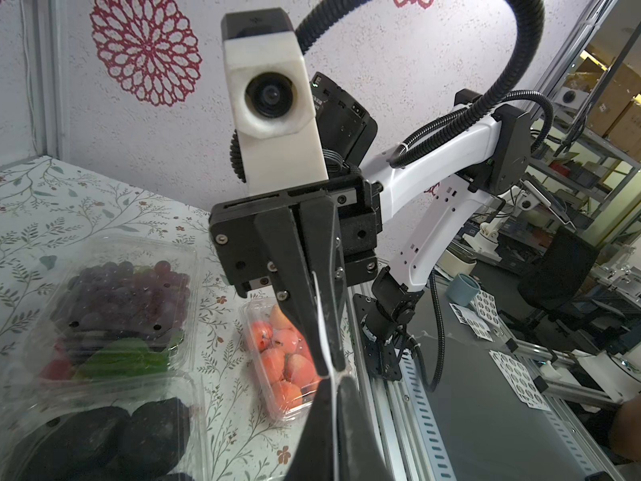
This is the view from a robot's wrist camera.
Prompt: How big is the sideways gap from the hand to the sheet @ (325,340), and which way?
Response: left by 0.8cm

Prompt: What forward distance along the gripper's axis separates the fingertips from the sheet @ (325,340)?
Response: 2.0cm

